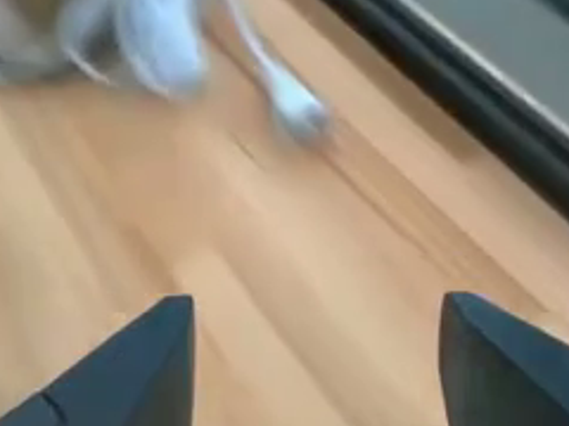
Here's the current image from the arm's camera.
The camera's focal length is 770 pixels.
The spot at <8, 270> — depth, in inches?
12.9 in
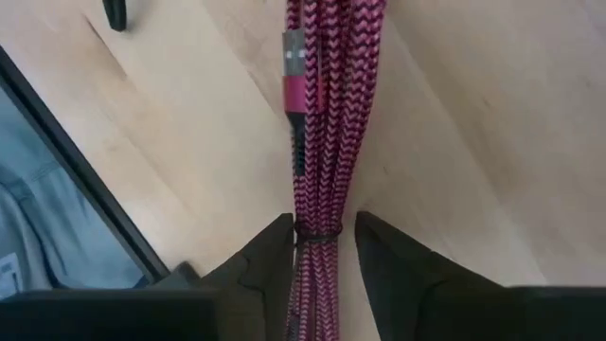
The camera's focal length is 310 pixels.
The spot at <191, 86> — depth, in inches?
4.2 in
